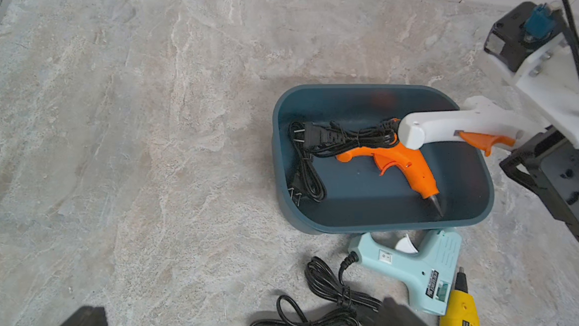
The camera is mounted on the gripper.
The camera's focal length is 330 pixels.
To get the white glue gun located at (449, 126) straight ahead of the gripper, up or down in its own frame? down
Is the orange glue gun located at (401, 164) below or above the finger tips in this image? above
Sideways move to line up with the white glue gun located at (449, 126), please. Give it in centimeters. 19.0 cm to the right
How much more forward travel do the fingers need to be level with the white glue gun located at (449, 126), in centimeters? about 21.5 cm
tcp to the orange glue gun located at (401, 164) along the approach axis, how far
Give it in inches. about 11.6 in
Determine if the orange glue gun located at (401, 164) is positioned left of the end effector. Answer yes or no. no
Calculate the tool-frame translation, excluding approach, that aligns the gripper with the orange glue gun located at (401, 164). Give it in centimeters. 19.8 cm to the right and 14.3 cm down
